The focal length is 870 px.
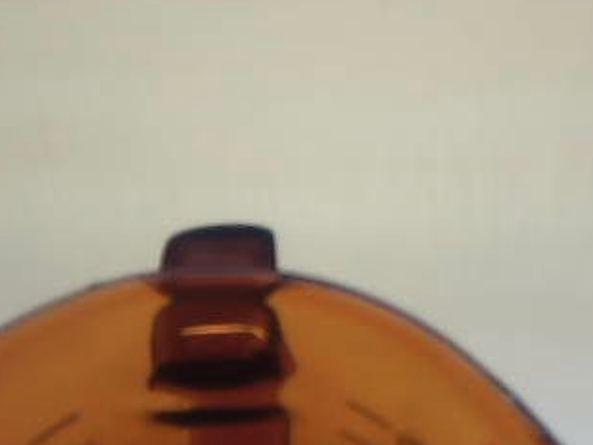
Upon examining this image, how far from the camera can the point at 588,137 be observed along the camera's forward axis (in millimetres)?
242

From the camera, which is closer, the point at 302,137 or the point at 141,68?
the point at 302,137

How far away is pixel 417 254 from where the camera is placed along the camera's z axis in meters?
0.215

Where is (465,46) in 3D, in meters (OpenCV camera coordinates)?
(0.053, -0.055, 0.270)

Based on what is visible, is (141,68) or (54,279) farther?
(141,68)

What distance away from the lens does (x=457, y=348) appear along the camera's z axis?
193 millimetres

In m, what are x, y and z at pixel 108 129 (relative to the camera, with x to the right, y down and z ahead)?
(-0.053, -0.026, 0.245)

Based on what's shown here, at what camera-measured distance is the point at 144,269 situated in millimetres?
212

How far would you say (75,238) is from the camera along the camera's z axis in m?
0.219

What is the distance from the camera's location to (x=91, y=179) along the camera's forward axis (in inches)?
9.13

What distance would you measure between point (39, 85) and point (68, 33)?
0.085 feet

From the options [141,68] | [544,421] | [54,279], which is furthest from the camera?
[141,68]

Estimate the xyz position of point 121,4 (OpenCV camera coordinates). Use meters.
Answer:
(-0.057, -0.072, 0.286)

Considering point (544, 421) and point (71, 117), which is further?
point (71, 117)

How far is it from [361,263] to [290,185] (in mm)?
32

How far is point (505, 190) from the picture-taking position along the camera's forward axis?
0.750ft

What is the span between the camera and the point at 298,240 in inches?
8.57

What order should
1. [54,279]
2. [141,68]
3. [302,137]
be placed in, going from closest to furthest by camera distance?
[54,279]
[302,137]
[141,68]

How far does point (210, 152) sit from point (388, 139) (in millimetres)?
50

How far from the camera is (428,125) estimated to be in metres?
0.246

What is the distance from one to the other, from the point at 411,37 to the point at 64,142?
0.112m

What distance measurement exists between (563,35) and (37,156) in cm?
16.5

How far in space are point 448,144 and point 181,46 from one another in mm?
90
